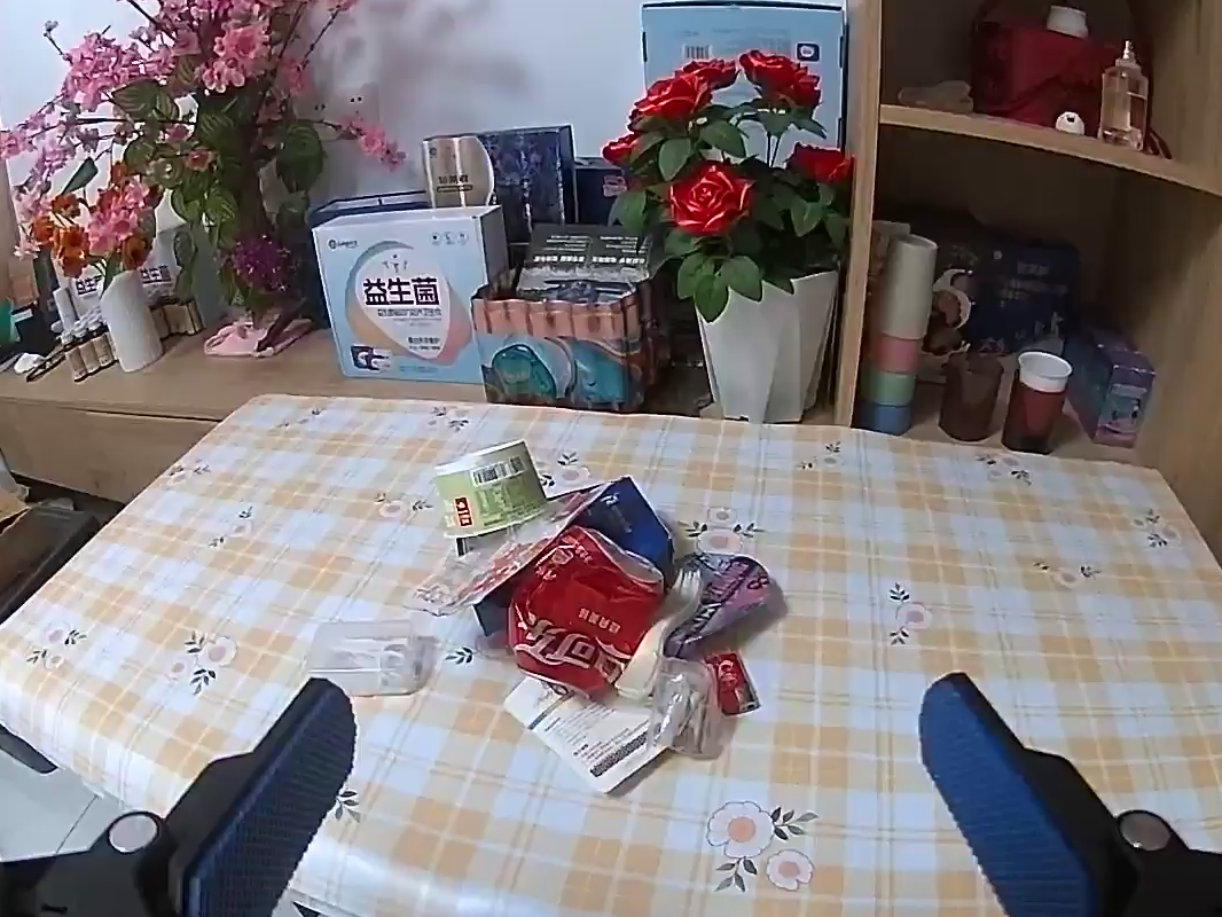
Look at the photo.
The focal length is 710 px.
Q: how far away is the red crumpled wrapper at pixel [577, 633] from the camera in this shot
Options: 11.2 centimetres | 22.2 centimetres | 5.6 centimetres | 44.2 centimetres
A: 44.2 centimetres
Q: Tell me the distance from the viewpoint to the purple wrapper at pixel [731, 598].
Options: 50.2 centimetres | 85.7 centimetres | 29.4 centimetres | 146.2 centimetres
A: 50.2 centimetres
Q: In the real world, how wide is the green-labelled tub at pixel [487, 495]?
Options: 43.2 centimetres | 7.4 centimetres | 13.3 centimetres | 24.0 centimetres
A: 7.4 centimetres
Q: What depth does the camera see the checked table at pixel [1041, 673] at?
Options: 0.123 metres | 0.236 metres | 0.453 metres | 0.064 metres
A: 0.453 metres
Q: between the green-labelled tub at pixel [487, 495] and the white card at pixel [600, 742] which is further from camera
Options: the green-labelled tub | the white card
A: the green-labelled tub
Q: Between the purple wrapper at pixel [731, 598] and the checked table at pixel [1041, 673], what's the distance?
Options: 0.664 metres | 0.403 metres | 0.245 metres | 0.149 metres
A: 0.245 metres
